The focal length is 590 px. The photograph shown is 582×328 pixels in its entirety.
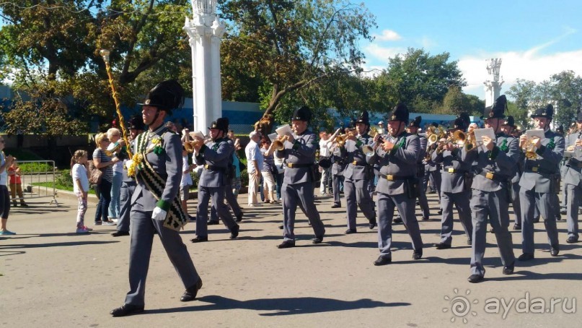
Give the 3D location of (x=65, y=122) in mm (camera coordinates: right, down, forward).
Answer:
(-9222, -1694, 23938)

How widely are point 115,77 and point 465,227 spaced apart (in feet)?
70.5

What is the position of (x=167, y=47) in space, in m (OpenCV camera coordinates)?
(-5.71, -5.39, 27.12)

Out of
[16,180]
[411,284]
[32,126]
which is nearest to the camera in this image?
[411,284]

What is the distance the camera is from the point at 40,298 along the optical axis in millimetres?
6324

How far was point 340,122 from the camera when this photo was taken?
2978 cm

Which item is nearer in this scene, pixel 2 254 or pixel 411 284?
pixel 411 284

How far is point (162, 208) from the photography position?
551cm

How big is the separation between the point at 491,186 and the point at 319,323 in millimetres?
2878

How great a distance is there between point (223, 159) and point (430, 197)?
9.32 metres

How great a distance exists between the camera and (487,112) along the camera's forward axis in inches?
333

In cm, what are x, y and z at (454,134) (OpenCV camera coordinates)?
(207, -37, 740)

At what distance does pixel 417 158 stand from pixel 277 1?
1920 cm

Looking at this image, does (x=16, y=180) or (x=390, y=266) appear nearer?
(x=390, y=266)

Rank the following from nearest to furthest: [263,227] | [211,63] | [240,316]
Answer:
1. [240,316]
2. [263,227]
3. [211,63]

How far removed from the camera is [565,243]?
9273mm

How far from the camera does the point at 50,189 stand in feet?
57.1

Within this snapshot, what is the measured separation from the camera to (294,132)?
9.38 m

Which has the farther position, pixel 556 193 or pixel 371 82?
pixel 371 82

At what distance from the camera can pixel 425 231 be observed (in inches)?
425

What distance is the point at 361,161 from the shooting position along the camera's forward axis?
35.1ft

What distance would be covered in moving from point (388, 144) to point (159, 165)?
10.5 ft

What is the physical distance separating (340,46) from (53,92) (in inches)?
501
